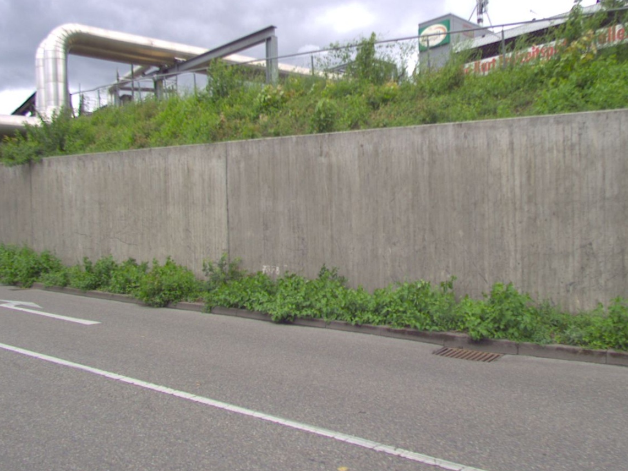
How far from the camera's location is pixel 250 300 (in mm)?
9747

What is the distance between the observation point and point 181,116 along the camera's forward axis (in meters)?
16.4

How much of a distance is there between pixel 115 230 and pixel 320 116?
6.51m

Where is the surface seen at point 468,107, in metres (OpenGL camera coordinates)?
(2.91, 2.33, -10.10)

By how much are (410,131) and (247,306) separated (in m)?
4.07

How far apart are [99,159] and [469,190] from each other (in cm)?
1085

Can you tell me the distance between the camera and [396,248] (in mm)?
9400

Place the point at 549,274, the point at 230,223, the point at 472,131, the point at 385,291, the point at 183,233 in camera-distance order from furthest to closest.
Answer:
the point at 183,233 → the point at 230,223 → the point at 385,291 → the point at 472,131 → the point at 549,274

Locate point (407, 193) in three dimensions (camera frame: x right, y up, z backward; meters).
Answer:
(1.60, 0.69, -9.22)

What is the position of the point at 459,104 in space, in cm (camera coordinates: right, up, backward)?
(280, 243, -1034)

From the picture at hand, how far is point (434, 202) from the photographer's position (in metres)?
8.91

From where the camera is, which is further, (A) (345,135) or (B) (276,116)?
(B) (276,116)

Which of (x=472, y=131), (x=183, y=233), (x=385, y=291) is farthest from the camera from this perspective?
(x=183, y=233)

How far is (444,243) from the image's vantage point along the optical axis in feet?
28.9

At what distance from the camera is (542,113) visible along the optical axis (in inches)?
346

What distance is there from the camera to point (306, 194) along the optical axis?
1063cm

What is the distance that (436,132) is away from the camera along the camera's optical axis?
879cm

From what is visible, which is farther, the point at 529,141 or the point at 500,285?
the point at 529,141

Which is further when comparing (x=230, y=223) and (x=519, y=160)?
(x=230, y=223)

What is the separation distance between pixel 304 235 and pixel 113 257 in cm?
607

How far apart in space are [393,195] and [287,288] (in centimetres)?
297

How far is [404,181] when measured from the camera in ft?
30.2

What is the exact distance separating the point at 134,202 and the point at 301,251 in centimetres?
571
